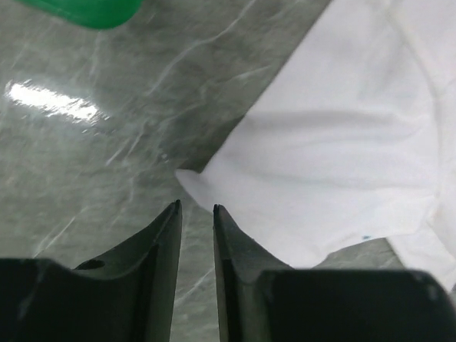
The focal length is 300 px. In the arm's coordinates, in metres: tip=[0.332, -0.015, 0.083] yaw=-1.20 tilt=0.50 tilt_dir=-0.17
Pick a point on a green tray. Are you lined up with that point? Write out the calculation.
Green tray: at (95, 8)
Going straight down, the gripper lands at: (174, 155)
Gap right in the picture ~ -0.037 m
Gap up in the picture ~ 0.088 m
Picture right, in the arm's axes = (cos(yaw), sin(yaw)) = (cos(-1.20), sin(-1.20)) = (0.362, -0.932)
Picture up, in the arm's axes = (-sin(yaw), cos(yaw)) = (0.932, 0.362)
Move = gap right * picture right + gap up * picture up = -0.037 * (0.362, -0.932) + 0.088 * (0.932, 0.362) = (0.069, 0.066) m
New position = tip + move = (0.332, -0.015) + (0.069, 0.066) = (0.401, 0.051) m
Distance to move = sqrt(0.069**2 + 0.066**2) = 0.095 m
Lined up (within 0.02 m)? 0.095 >= 0.02, so no
